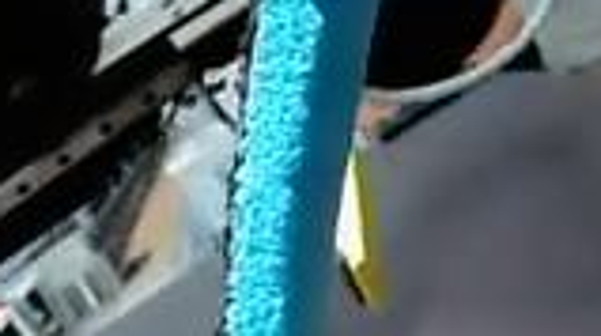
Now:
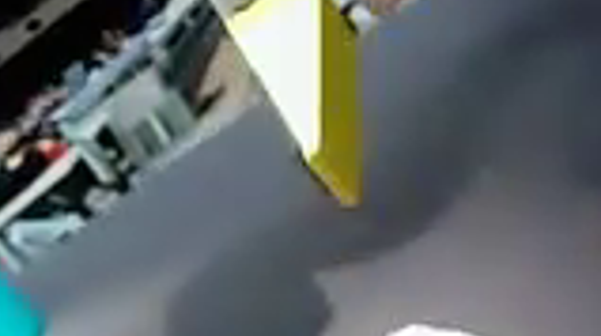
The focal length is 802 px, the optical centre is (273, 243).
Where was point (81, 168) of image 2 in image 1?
[9, 329]
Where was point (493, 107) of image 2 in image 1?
[441, 253]
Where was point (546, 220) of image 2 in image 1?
out of view
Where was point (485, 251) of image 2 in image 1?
out of view
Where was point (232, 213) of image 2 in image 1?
out of view
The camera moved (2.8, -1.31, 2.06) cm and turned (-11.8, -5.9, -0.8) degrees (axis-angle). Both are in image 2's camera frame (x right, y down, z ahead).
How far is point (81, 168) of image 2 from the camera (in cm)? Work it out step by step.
Match in image 1: (9, 329)
Lens distortion: too large to triangulate
Depth by eye ≈ 226.7 cm
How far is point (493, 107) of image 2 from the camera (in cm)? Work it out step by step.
Match in image 1: (441, 253)
Lens distortion: too large to triangulate
Depth by eye ≈ 48.2 cm
